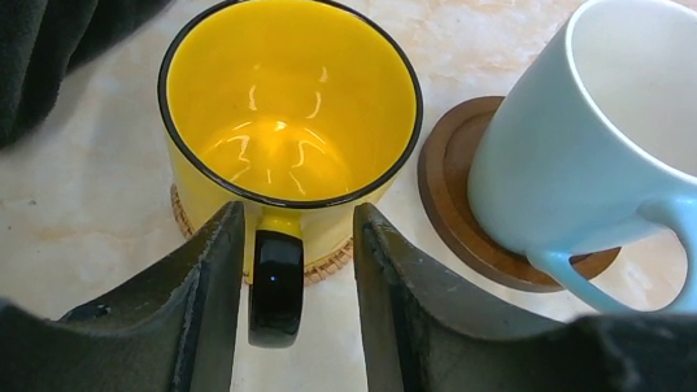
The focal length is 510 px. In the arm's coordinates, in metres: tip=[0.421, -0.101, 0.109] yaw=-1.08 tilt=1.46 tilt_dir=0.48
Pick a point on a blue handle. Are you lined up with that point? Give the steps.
Blue handle: at (683, 214)
Spot straight below the gripper: (299, 215)
Error right in the image ≈ 0.116 m
Error up in the image ≈ 0.003 m
Image right, in the arm's axes = (cos(yaw), sin(yaw)) = (cos(-1.08), sin(-1.08)) = (0.471, -0.882)
Image up, in the arm's axes = (-sin(yaw), cos(yaw)) = (0.882, 0.471)
Move = error right × image right + error up × image up = 0.116 × (0.471, -0.882) + 0.003 × (0.882, 0.471) = (0.057, -0.101) m
Target = tip + move = (0.421, -0.101) + (0.057, -0.101) = (0.478, -0.202) m
Distance to move = √(0.057² + (-0.101)²) = 0.116 m
Lined up (within 0.02 m)? 0.116 ≥ 0.02, so no
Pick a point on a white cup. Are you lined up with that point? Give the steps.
White cup: at (588, 165)
Spot straight below the gripper: (299, 215)
Error right in the image ≈ 0.096 m
Error up in the image ≈ 0.022 m
Image right, in the arm's axes = (cos(yaw), sin(yaw)) = (cos(-1.08), sin(-1.08)) = (0.471, -0.882)
Image up, in the arm's axes = (-sin(yaw), cos(yaw)) = (0.882, 0.471)
Move = error right × image right + error up × image up = 0.096 × (0.471, -0.882) + 0.022 × (0.882, 0.471) = (0.065, -0.074) m
Target = tip + move = (0.421, -0.101) + (0.065, -0.074) = (0.486, -0.175) m
Distance to move = √(0.065² + (-0.074)²) = 0.098 m
Lined up (within 0.02 m)? 0.098 ≥ 0.02, so no
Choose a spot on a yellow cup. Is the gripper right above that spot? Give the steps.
Yellow cup: at (291, 100)
Spot straight below the gripper: (299, 215)
Error right in the image ≈ 0.001 m
Error up in the image ≈ 0.076 m
Image right, in the arm's axes = (cos(yaw), sin(yaw)) = (cos(-1.08), sin(-1.08)) = (0.471, -0.882)
Image up, in the arm's axes = (-sin(yaw), cos(yaw)) = (0.882, 0.471)
Move = error right × image right + error up × image up = 0.001 × (0.471, -0.882) + 0.076 × (0.882, 0.471) = (0.068, 0.035) m
Target = tip + move = (0.421, -0.101) + (0.068, 0.035) = (0.489, -0.066) m
Distance to move = √(0.068² + 0.035²) = 0.076 m
Lined up (within 0.02 m)? 0.076 ≥ 0.02, so no
